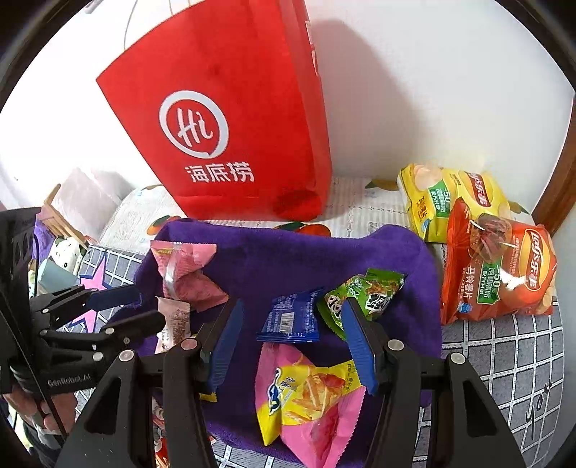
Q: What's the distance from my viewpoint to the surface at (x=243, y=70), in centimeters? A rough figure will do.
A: 13 cm
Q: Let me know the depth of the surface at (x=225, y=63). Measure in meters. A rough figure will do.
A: 0.12 m
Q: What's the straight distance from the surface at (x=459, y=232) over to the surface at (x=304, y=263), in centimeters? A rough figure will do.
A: 17 cm
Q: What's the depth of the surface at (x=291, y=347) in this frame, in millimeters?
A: 171 mm
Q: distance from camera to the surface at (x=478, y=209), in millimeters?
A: 191 mm
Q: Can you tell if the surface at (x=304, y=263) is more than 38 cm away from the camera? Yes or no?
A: no
